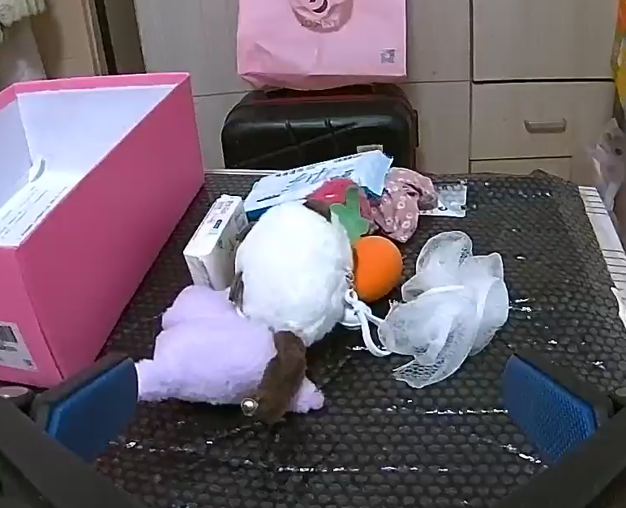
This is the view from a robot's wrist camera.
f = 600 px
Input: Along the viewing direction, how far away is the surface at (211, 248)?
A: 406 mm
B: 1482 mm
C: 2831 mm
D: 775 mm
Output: A
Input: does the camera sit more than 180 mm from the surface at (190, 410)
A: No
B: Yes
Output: B
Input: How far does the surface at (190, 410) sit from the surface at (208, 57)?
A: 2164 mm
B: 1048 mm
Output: B
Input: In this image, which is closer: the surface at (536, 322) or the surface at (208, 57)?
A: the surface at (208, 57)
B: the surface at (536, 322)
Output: B
